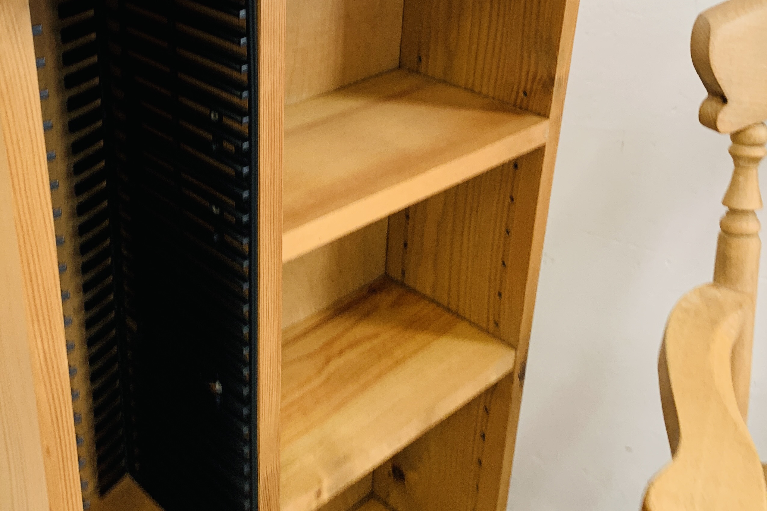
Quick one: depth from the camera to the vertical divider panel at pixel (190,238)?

96.5 centimeters

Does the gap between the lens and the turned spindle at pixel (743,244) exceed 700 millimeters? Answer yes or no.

yes

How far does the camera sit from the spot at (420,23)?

126.7 centimeters

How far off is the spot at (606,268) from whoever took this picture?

149.5 centimeters

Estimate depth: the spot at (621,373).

153.5 centimeters

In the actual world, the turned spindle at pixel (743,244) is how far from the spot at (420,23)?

39.6 centimeters

